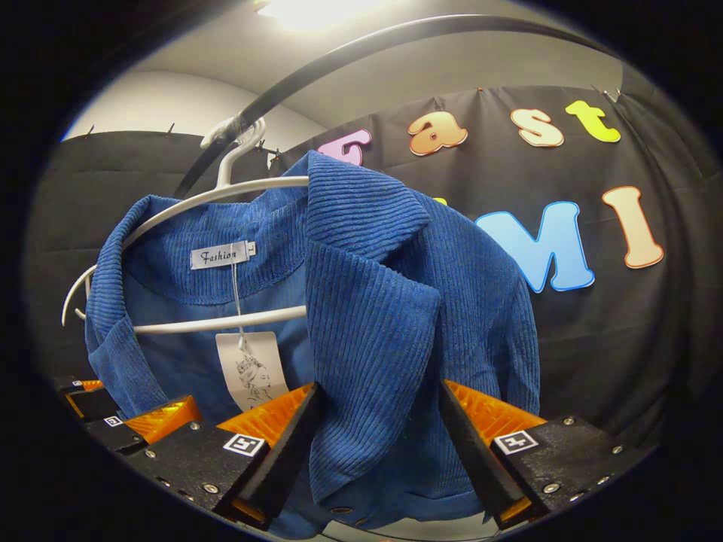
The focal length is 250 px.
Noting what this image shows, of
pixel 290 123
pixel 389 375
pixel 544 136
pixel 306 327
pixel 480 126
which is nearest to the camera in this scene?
pixel 389 375

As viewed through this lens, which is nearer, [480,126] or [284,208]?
[284,208]

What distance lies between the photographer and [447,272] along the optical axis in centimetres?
13.2

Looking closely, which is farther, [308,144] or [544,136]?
[308,144]

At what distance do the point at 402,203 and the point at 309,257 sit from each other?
0.063 meters

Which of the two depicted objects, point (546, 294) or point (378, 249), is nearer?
point (378, 249)

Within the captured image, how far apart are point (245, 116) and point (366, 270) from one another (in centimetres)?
17.2

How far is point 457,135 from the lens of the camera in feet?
2.272

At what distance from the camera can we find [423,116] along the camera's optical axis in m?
0.773

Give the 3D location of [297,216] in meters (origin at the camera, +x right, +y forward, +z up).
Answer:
(-0.045, 0.162, 0.043)

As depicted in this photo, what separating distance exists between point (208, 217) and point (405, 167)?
784 mm

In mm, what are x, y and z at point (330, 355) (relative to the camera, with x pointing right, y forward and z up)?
(-16, 116, -49)

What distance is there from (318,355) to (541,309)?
0.658 m

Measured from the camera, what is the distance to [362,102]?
196.6 centimetres

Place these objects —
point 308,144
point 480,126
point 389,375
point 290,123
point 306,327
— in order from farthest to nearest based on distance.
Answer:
point 290,123 → point 308,144 → point 480,126 → point 306,327 → point 389,375

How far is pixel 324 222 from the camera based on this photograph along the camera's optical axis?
0.375ft

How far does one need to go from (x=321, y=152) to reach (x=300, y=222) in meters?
1.052

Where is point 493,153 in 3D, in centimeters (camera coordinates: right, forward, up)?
(42.7, 62.1, 45.2)

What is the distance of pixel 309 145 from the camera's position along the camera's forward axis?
107.2 centimetres

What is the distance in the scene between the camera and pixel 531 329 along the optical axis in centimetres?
13.3

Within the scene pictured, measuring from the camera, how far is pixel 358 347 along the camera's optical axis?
0.112 meters

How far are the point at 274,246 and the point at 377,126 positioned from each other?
101.3 centimetres

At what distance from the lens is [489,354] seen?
0.454 feet
